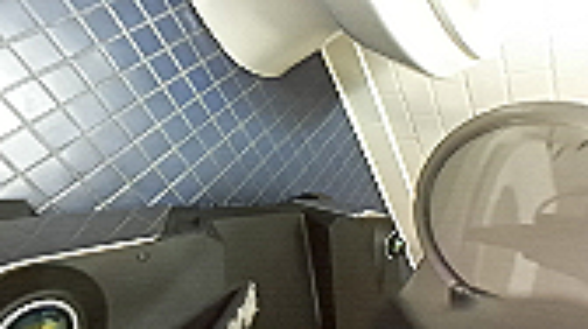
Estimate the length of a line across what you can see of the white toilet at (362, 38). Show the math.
True size ≈ 48.3 cm
Edge pixels: (215, 38), (495, 38)
Size in the image = 495 - 215 = 280 px
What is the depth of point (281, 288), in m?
0.460
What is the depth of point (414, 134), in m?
0.879
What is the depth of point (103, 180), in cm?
49.2
